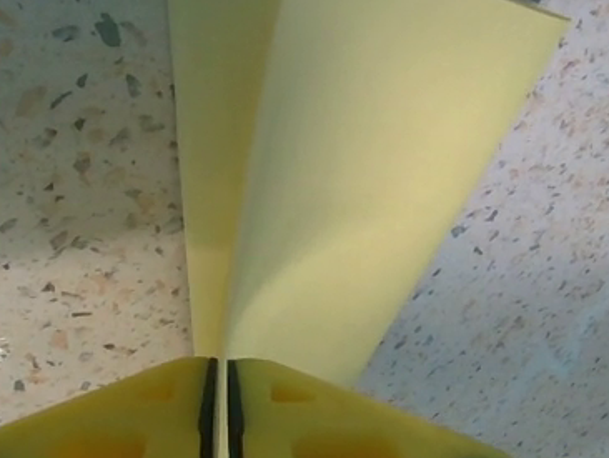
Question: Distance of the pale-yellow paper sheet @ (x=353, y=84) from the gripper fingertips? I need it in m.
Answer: about 0.054 meters

